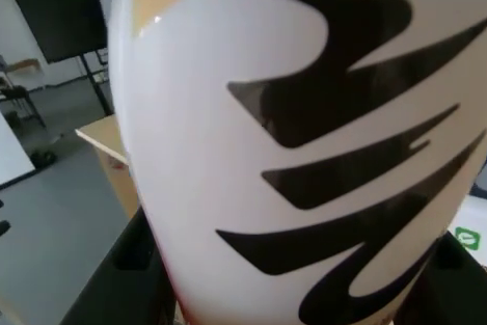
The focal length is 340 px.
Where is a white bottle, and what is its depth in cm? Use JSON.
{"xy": [309, 103], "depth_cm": 4.6}
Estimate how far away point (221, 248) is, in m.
0.06
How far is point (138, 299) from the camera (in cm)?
7.3
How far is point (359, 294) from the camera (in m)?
0.07
